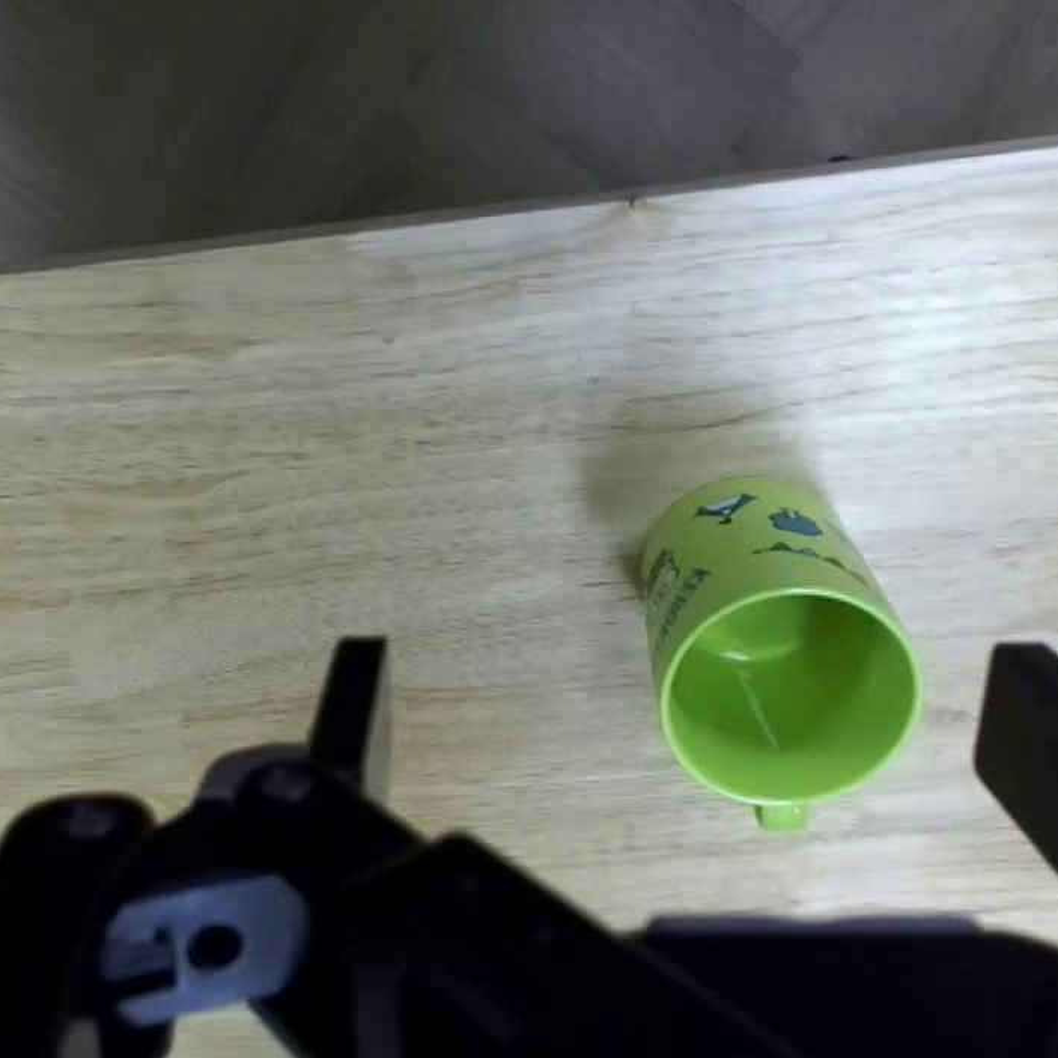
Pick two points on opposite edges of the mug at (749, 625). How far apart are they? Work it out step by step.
Real size ≈ 12.2 cm
Edge pixels: (675, 500), (847, 790)
Apparent size = √((847 − 675)² + (790 − 500)²) = 337 px
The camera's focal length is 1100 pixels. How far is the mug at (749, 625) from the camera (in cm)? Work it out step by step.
Distance = focal length × real size ÷ apparent size = 1100 × 12.2 ÷ 337 = 39.8 cm
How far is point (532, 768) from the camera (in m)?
0.49
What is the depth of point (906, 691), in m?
0.36
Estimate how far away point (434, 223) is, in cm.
39.5
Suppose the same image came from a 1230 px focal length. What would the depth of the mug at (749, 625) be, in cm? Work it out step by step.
Distance = focal length × real size ÷ apparent size = 1230 × 12.2 ÷ 337 = 44.5 cm
